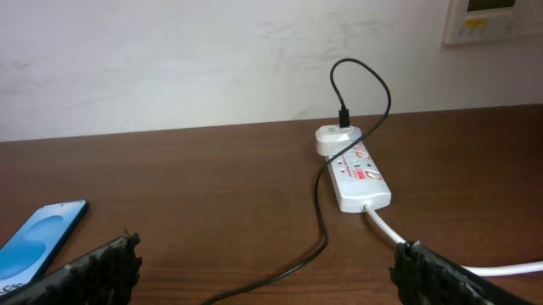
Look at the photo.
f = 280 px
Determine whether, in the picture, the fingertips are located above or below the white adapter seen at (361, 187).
below
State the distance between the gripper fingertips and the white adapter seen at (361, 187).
approx. 0.282 metres
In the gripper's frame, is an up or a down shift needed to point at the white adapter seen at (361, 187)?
down
